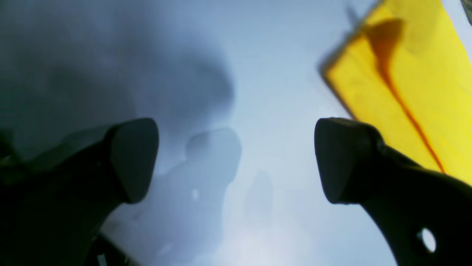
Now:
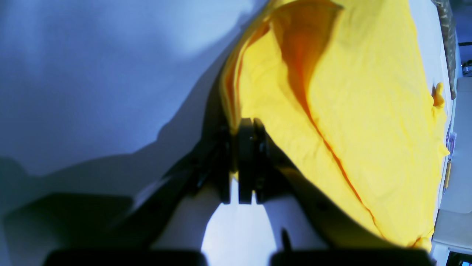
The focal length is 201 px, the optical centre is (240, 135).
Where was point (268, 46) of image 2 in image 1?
[356, 51]
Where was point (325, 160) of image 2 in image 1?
[400, 123]
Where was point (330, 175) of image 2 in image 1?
[406, 136]
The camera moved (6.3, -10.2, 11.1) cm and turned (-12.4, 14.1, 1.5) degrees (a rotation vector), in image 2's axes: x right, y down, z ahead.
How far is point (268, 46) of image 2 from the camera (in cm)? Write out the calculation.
Same point in image 1: (356, 51)
Lens distortion: small
With the camera's turn undone = (356, 51) rotated by (12.4, -14.1, -1.5) degrees = (304, 4)
Shift in y = 4 - 46 = -42 px
Pixels from centre = 4 - 135 = -131 px
Depth = (focal length * move down - pixels from centre * move ahead) / shift = (201 * (-10.2) - (-131) * 11.1) / (-42) = (-2050.2 - (-1454.1)) / (-42) = -596.1 / (-42) = 14.2 cm
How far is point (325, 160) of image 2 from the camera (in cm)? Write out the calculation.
Same point in image 1: (400, 123)
Lens distortion: small
With the camera's turn undone = (400, 123) rotated by (12.4, -14.1, -1.5) degrees = (334, 80)
Shift in y = 80 - 160 = -80 px
Pixels from centre = 80 - 135 = -55 px
Depth = (focal length * move down - pixels from centre * move ahead) / shift = (201 * (-10.2) - (-55) * 11.1) / (-80) = (-2050.2 - (-610.5)) / (-80) = -1439.7 / (-80) = 18.0 cm
